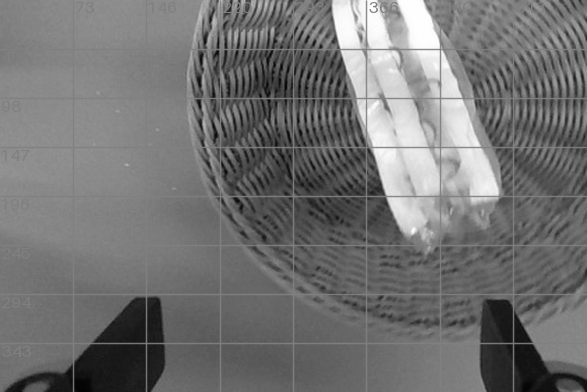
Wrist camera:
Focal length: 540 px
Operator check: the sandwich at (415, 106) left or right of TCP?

right

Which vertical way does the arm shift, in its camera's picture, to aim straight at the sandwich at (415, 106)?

up

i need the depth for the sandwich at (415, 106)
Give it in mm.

around 251 millimetres

